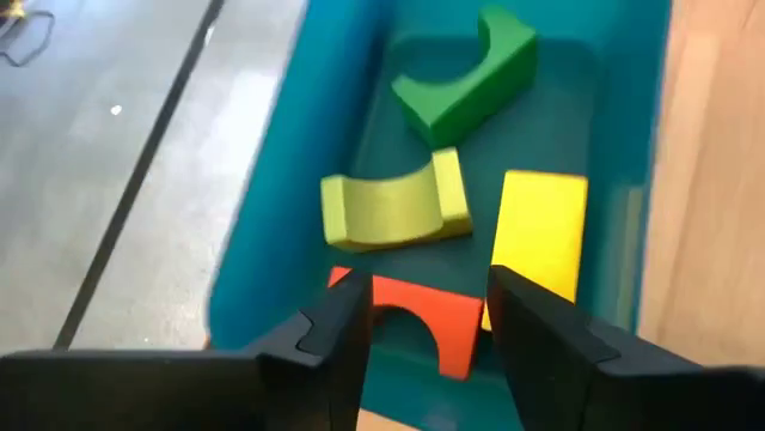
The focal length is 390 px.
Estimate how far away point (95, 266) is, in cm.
141.8
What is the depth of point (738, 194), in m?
0.151
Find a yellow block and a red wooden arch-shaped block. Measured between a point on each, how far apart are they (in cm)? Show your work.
Yellow block: at (540, 223), depth: about 13.7 cm
Red wooden arch-shaped block: at (447, 310), depth: about 13.9 cm
Offset in the image plane: about 4.5 cm
Depth offset = 13.9 - 13.7 = 0.2 cm
Total distance = sqrt(offset in the image plane^2 + depth offset^2) = sqrt(4.5^2 + 0.2^2) = 4.5 cm
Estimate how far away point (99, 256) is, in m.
1.425
